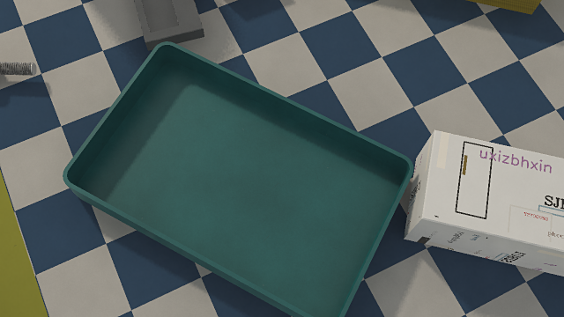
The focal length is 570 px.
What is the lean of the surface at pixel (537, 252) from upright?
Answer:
0°.
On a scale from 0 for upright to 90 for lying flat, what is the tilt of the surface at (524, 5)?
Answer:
0°.
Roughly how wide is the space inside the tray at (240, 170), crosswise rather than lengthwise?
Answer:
0.13 m.
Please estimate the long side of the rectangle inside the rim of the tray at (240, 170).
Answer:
0.21 m.
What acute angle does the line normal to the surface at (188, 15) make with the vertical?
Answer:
0°.
